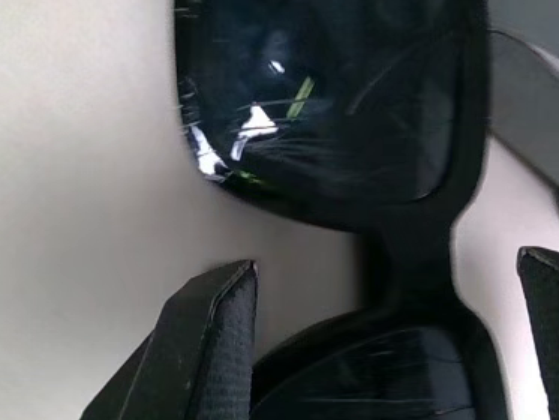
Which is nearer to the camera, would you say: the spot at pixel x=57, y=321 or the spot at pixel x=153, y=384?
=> It looks like the spot at pixel x=153, y=384 is nearer.
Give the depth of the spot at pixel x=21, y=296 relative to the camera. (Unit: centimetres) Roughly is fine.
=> Close to 9 cm.
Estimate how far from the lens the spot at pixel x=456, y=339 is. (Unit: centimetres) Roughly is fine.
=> Roughly 10 cm.
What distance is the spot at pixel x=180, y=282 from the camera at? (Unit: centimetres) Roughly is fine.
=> The camera is 10 cm from the spot at pixel x=180, y=282.
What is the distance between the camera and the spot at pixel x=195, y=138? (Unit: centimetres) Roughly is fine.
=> Around 10 cm.
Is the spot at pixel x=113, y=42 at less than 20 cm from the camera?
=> Yes.
